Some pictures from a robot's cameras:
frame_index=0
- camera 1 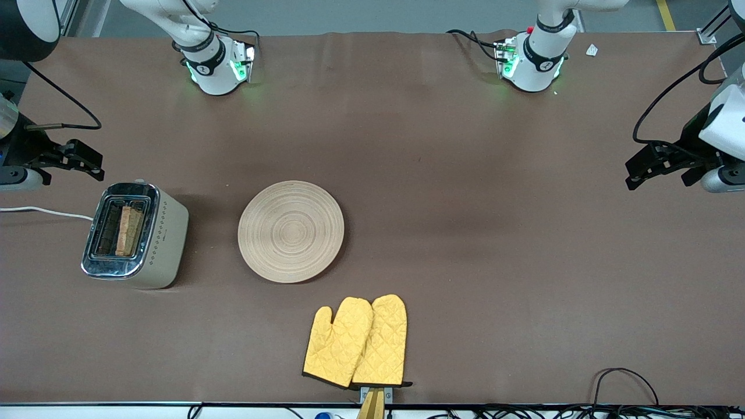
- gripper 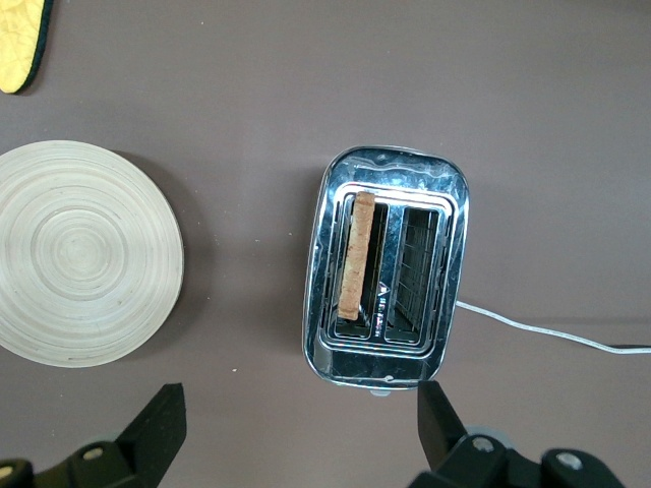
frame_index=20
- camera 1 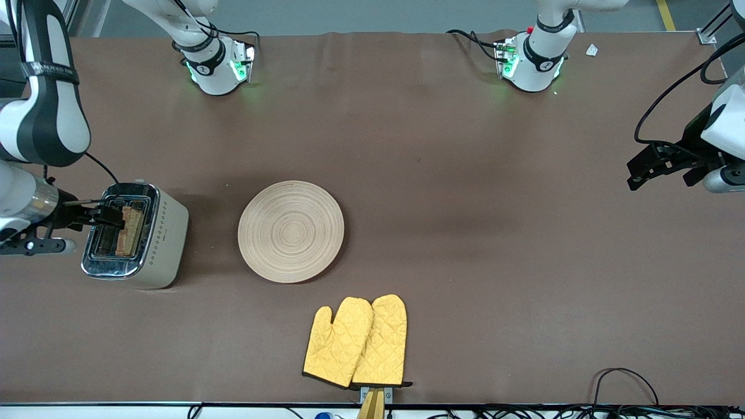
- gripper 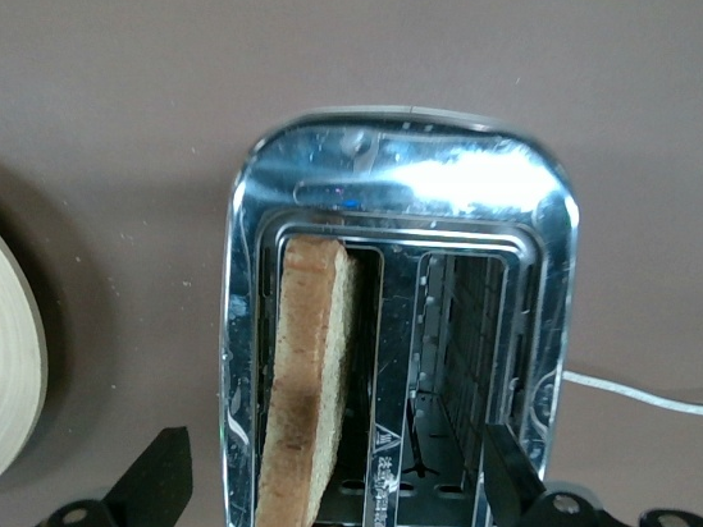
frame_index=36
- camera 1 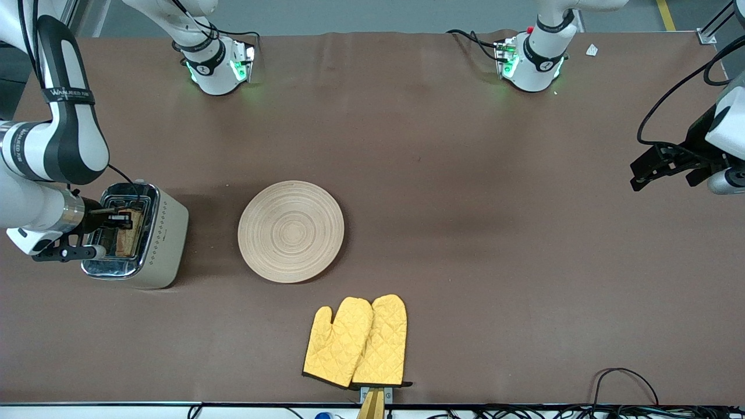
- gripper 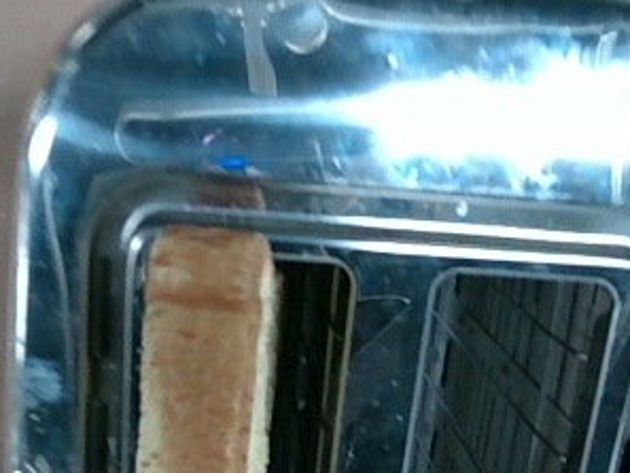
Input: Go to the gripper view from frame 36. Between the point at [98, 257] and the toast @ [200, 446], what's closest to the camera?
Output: The toast @ [200, 446]
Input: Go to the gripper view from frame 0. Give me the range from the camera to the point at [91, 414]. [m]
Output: Approximately 0.587 m
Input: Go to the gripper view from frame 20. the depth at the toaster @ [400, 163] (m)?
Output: Approximately 0.197 m
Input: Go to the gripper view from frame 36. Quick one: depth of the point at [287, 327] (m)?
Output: Approximately 0.207 m
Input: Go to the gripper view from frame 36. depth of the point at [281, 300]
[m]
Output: Approximately 0.200 m
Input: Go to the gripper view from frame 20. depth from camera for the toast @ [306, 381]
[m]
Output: Approximately 0.179 m
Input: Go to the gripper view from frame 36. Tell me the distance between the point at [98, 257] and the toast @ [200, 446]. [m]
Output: Approximately 0.046 m
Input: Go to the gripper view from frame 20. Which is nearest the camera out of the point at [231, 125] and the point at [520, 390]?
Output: The point at [520, 390]
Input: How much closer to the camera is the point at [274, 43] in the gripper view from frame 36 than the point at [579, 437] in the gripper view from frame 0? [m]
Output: 0.469 m
